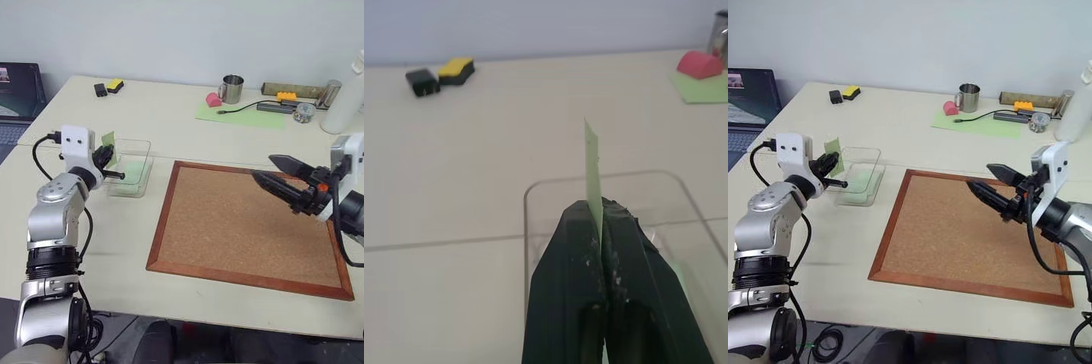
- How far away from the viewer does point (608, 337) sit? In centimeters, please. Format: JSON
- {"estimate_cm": 6.0}
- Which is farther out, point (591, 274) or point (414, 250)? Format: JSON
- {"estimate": "point (414, 250)"}
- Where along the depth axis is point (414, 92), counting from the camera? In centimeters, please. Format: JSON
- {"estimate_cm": 44.0}
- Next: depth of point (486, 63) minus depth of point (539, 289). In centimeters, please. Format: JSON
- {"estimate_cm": 46.5}
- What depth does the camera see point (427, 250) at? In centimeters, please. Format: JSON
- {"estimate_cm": 22.6}
